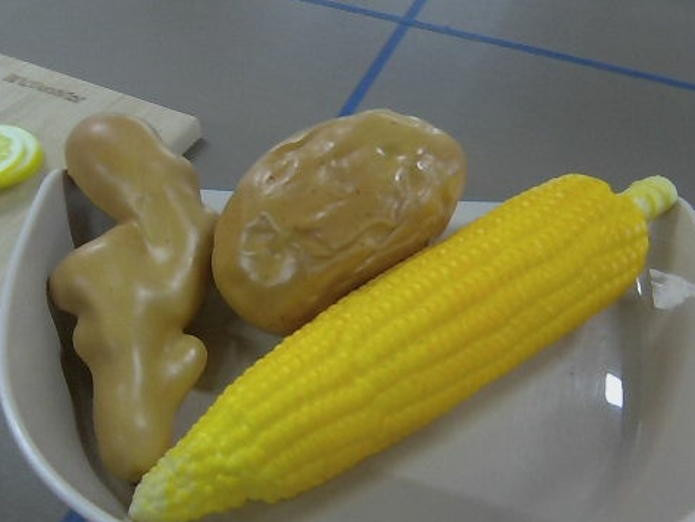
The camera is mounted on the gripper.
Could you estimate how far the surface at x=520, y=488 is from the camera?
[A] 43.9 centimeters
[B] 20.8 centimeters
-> [B]
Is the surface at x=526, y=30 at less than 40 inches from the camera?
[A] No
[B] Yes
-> [B]
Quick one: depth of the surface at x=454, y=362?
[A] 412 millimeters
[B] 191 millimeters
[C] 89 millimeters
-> [B]
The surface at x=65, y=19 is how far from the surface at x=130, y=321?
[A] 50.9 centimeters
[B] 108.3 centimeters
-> [A]
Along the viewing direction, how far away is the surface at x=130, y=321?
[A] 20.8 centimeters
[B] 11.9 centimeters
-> [A]
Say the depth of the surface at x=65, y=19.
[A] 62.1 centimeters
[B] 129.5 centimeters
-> [A]
